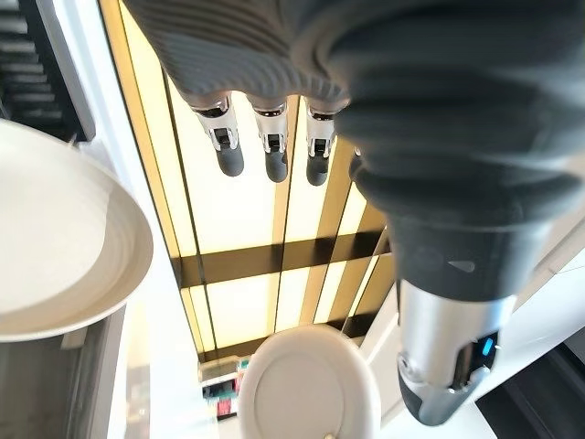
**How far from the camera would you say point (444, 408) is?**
Looks like 94 millimeters.

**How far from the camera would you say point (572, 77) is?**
Looks like 44 millimeters.

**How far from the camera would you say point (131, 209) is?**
Looks like 293 millimeters.

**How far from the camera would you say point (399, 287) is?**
Looks like 83 millimeters.

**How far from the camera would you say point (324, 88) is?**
Looks like 94 millimeters.

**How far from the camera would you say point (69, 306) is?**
Looks like 263 millimeters.

